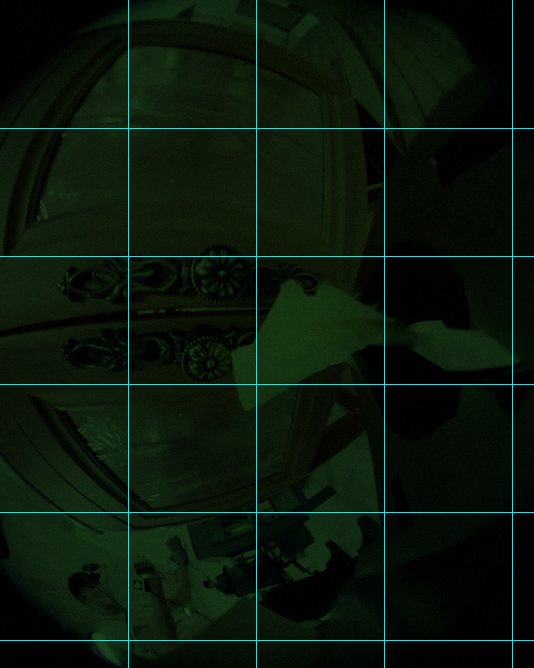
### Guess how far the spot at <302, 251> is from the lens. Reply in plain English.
In camera coordinates, the spot at <302, 251> has a depth of 88 mm.

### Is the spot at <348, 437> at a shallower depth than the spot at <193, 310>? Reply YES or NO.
NO

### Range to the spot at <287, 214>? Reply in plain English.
The distance from the camera to the spot at <287, 214> is 78 mm.

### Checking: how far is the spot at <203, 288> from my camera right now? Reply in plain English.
The range from the camera to the spot at <203, 288> is 73 mm.

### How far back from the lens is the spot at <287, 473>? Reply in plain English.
In this image, the depth of the spot at <287, 473> is roughly 183 mm.

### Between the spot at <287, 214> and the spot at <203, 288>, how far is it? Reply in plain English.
Measured in 3D, the distance from the spot at <203, 288> to the spot at <287, 214> is 63 mm.

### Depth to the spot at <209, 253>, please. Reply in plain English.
Looking through the camera, the spot at <209, 253> is about 70 mm away.

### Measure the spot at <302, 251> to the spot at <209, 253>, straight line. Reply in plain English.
Going straight from the spot at <302, 251> to the spot at <209, 253> covers 54 mm.

